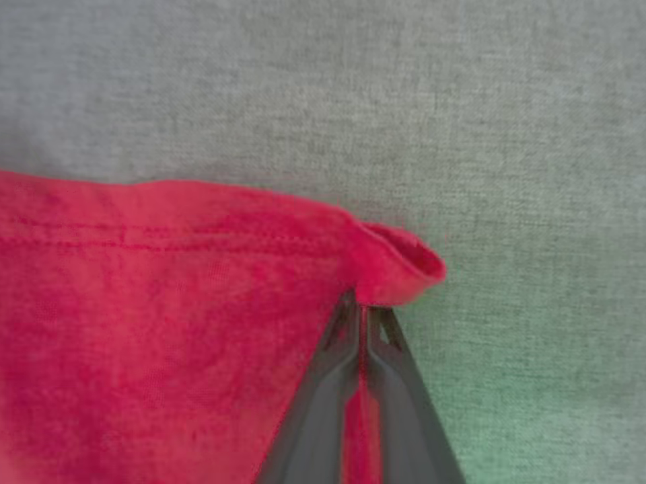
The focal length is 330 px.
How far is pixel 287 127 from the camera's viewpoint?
10.4 centimetres

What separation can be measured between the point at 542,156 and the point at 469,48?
4.0 cm

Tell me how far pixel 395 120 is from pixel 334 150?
0.81 inches

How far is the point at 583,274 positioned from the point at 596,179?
28 millimetres

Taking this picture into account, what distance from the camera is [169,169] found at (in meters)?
0.109

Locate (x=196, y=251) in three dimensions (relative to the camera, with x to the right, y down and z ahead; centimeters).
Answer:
(-3.6, 0.3, 9.9)

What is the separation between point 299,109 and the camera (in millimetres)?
104

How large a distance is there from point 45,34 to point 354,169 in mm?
110

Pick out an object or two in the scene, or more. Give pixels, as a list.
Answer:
- garment (130, 302)

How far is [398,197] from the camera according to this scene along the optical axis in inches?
3.91

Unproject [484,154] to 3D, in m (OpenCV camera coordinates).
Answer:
(0.048, -0.026, 0.096)

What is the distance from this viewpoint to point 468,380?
0.095 meters

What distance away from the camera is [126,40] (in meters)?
0.110

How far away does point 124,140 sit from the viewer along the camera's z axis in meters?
0.111

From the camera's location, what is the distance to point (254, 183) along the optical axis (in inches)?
4.12
